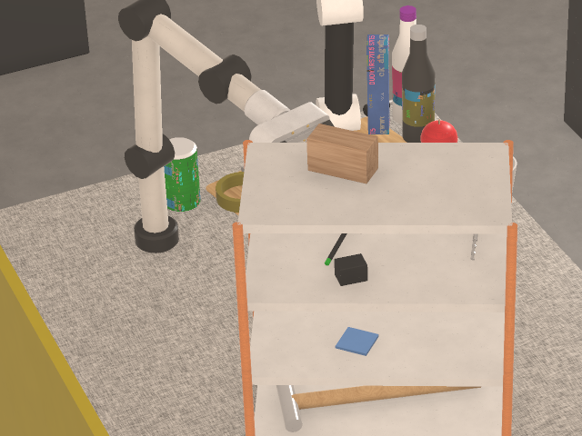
Operator: Now find how far the block seen at [351, 270] is from the hammer seen at [346, 397].
Robot: About 0.29 m.
Operator: Checking: how far is the hammer seen at [346, 397] from my camera right now?
Robot: About 3.44 m.
Operator: From the camera, how far is the bottle seen at [417, 87]?
Robot: About 3.99 m.
Operator: the depth at pixel [400, 381]?
Robot: About 3.29 m.
